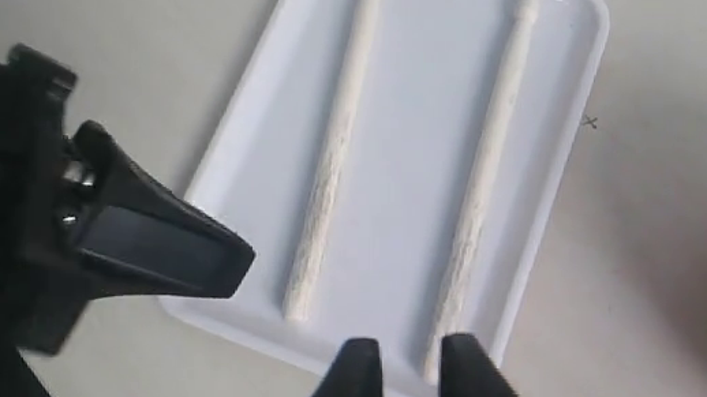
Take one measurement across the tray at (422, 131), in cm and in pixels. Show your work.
True size ≈ 20.1 cm
Edges: (227, 108), (547, 213)
Apparent size = √((547 − 227)² + (213 − 108)²) = 337 px
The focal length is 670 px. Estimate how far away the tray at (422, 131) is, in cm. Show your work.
Depth = focal length × true size ÷ apparent size = 670 × 20.1 ÷ 337 = 40.0 cm
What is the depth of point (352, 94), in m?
0.407
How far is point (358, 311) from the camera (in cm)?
36.4
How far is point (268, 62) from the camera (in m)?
0.421
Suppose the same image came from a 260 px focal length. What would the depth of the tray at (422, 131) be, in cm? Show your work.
Depth = focal length × true size ÷ apparent size = 260 × 20.1 ÷ 337 = 15.5 cm
